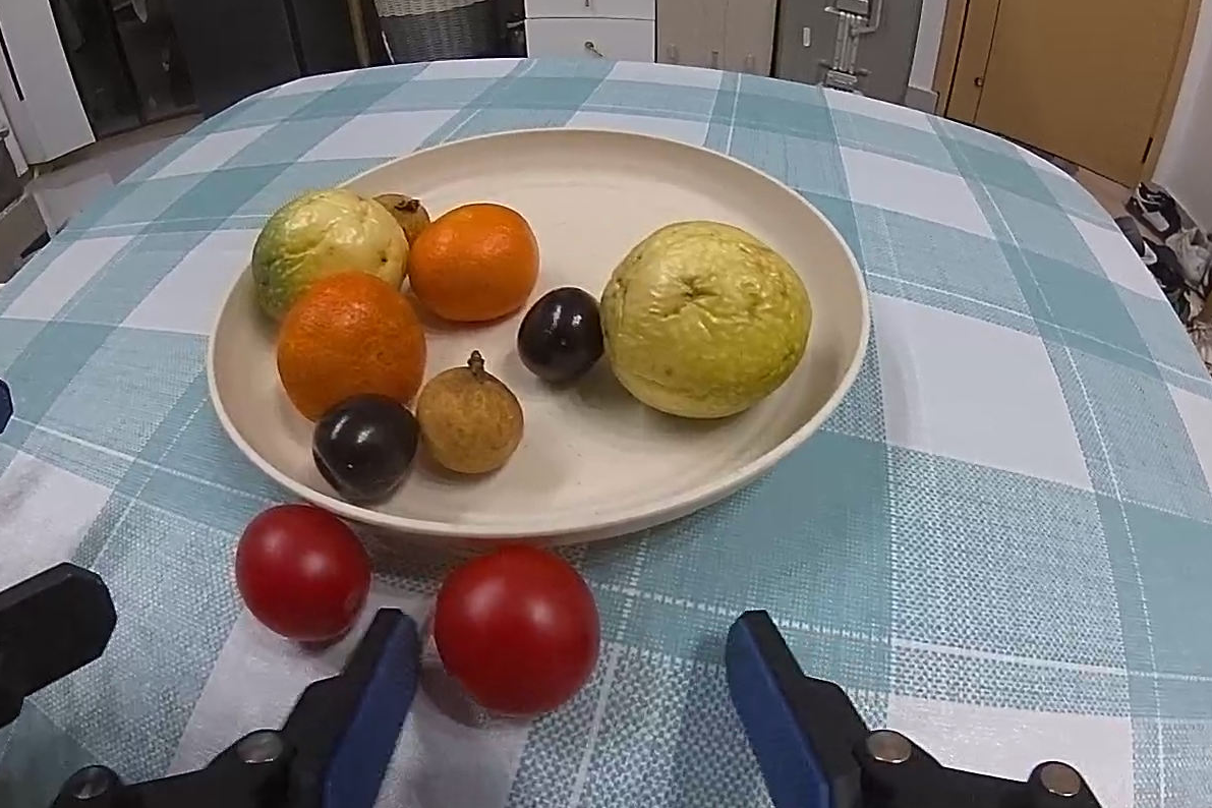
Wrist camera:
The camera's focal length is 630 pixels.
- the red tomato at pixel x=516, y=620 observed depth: 10.2cm
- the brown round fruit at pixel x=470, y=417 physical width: 2.3cm
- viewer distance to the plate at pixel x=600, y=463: 15.3cm
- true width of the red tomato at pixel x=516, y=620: 2.9cm
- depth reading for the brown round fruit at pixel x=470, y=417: 13.5cm
